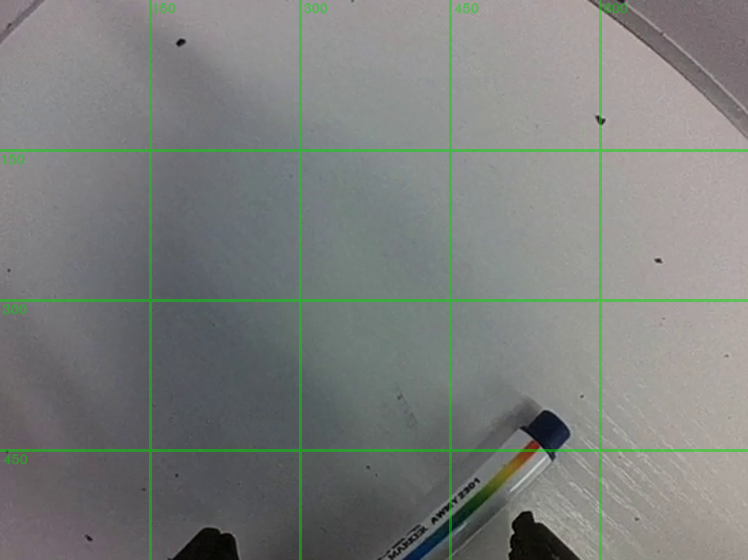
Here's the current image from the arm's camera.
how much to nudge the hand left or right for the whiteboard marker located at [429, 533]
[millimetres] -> 11 millimetres to the right
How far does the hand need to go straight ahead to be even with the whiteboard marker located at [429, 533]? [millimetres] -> 6 millimetres
